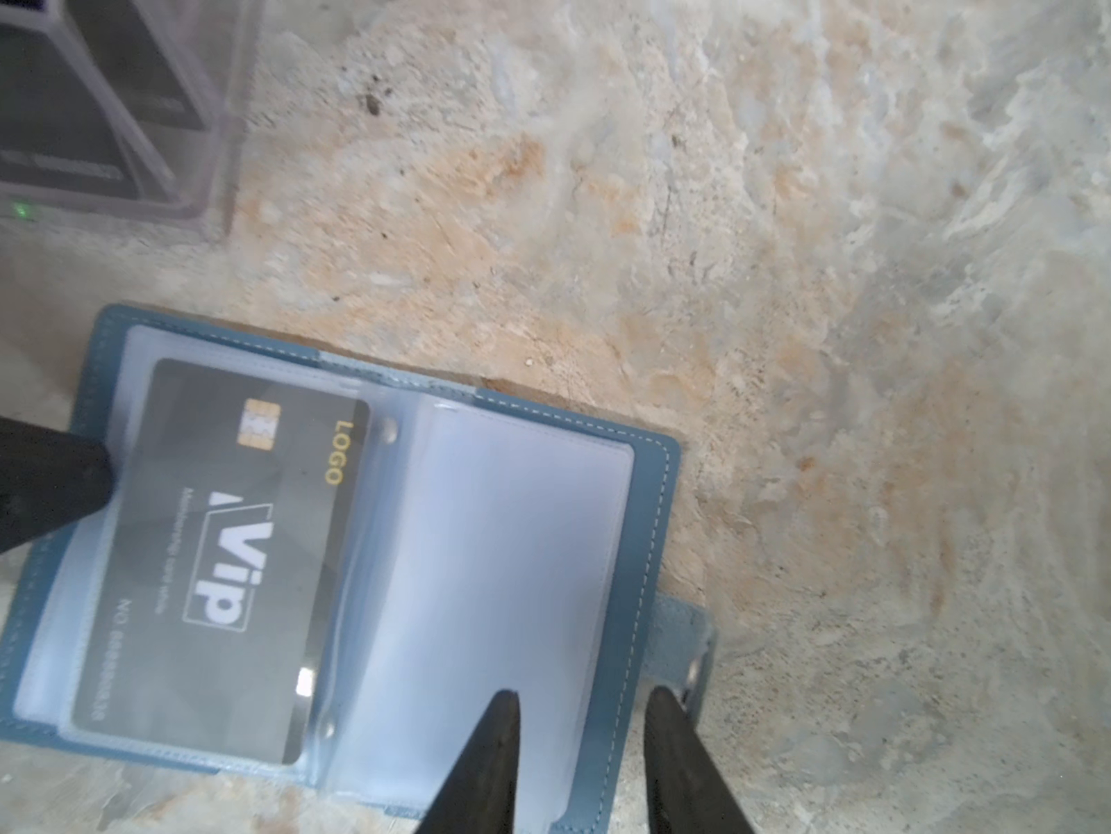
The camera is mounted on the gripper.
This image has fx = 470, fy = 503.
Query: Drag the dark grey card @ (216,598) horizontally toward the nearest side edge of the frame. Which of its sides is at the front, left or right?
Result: Left.
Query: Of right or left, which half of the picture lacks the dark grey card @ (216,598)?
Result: Right.
